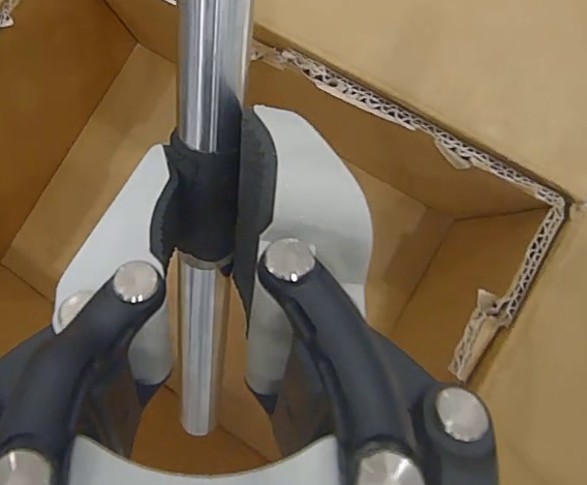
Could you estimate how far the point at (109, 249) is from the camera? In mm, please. Its depth is about 91 mm.
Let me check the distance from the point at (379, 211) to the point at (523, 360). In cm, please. About 16.7 cm, straight-line.
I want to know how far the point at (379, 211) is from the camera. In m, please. The point at (379, 211) sits about 0.379 m away.
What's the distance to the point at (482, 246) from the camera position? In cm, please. The depth is 30.0 cm.
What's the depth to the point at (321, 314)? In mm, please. The point at (321, 314) sits about 78 mm away.
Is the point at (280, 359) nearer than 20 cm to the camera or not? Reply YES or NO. YES
